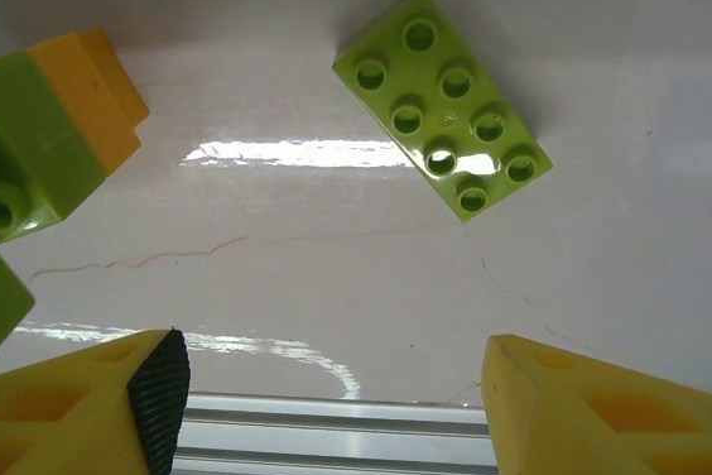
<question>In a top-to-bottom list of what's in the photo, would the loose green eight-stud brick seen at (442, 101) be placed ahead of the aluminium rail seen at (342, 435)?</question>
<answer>yes</answer>
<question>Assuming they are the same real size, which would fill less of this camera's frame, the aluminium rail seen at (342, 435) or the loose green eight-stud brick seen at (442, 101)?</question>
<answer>the aluminium rail</answer>
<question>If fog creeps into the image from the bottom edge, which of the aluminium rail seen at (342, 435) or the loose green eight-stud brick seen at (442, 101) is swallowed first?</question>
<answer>the aluminium rail</answer>
